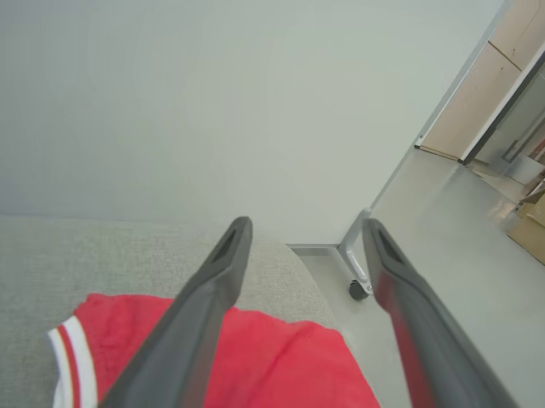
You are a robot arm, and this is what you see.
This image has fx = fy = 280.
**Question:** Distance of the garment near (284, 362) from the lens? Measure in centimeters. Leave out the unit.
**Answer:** 18.2

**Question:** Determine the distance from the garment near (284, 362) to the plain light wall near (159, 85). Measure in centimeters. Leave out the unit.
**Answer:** 45.8

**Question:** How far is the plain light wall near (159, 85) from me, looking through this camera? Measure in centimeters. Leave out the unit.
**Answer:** 47.0

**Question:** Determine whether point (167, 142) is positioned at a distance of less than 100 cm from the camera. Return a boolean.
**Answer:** true

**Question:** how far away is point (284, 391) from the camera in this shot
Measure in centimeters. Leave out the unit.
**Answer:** 16.7

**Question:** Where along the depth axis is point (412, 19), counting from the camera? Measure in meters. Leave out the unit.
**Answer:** 0.543

